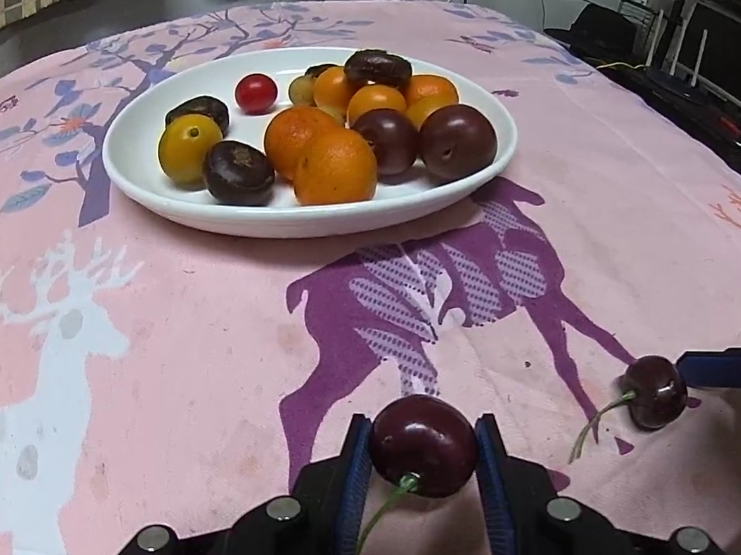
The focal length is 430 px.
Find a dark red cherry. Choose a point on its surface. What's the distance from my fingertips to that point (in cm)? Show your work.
Where the fingertips would meet: pixel (420, 434), depth ≈ 13.1 cm
Dark red cherry: pixel (423, 446), depth ≈ 10.4 cm
Ahead = object depth − fingertip depth = 10.4 − 13.1 = -2.7 cm
Right of the fingertips ≈ 0.1 cm
Down from the fingertips ≈ -0.4 cm
Distance = √(ahead² + right² + down²) = √((-2.7)² + 0.1² + (-0.4)²) = 2.7 cm
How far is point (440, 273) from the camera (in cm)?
19.7
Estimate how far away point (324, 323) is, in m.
0.170
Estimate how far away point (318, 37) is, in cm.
40.2
